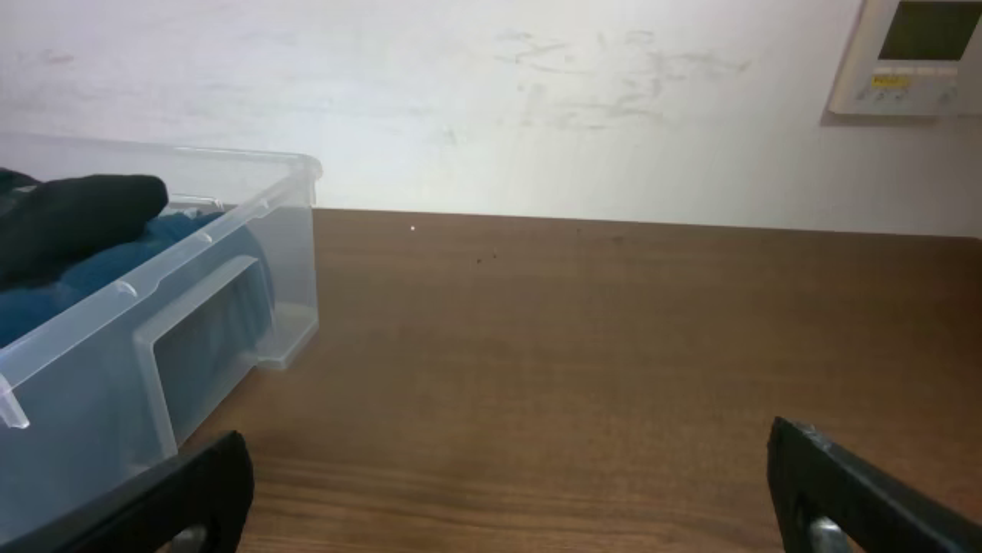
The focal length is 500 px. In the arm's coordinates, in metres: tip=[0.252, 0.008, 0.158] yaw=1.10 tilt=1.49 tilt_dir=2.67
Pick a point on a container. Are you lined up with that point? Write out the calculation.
Container: at (120, 374)
Going straight down, the gripper lands: below the picture
Error right in the picture ≈ -0.167 m
Error up in the picture ≈ 0.107 m
Picture right, in the arm's axes = (cos(yaw), sin(yaw)) = (cos(1.10), sin(1.10)) = (0.454, 0.891)
Picture up, in the arm's axes = (-sin(yaw), cos(yaw)) = (-0.891, 0.454)
Move = error right × picture right + error up × picture up = -0.167 × (0.454, 0.891) + 0.107 × (-0.891, 0.454) = (-0.171, -0.100) m
New position = tip + move = (0.252, 0.008) + (-0.171, -0.100) = (0.081, -0.092) m
Distance to move = √((-0.171)² + (-0.100)²) = 0.198 m
Lined up (within 0.02 m)? 0.198 ≥ 0.02, so no
